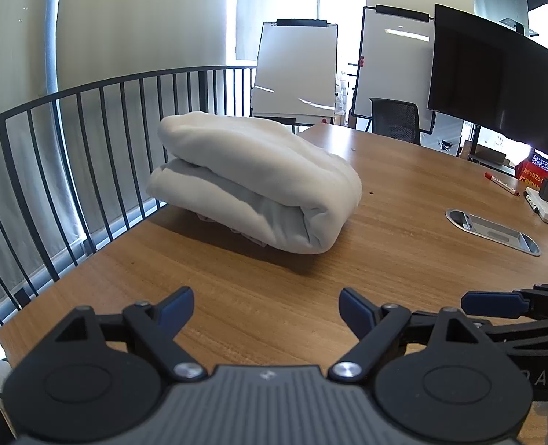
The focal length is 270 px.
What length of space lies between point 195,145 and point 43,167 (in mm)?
827

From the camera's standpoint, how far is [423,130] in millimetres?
1406

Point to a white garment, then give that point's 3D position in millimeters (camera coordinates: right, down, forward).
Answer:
(256,184), at (-17, -38, 265)

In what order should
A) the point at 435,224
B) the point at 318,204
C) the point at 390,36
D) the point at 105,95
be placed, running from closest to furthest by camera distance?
the point at 318,204
the point at 435,224
the point at 105,95
the point at 390,36

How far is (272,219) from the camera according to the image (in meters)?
0.276

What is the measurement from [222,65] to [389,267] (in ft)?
5.120

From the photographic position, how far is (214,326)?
219mm

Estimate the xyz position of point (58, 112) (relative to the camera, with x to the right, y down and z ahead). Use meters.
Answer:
(-0.730, -0.378, 0.649)

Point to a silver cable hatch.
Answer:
[493, 231]

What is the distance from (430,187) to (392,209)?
184 mm

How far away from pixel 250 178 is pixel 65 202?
36.29 inches

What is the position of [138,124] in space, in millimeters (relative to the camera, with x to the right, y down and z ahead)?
(-585, -428, 1022)

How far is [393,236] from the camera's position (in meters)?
0.351

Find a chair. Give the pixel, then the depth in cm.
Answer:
(395,119), 128.8 cm

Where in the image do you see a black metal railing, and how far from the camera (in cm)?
[95, 132], 82.7 cm

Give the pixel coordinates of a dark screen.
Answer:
(488,74)

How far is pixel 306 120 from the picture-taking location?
1573mm

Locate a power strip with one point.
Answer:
(544, 209)

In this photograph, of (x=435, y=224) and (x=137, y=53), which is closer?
(x=435, y=224)

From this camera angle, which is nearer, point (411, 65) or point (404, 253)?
point (404, 253)

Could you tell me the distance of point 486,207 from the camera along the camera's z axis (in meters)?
0.455

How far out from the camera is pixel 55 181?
2.409 ft

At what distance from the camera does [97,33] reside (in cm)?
74.3
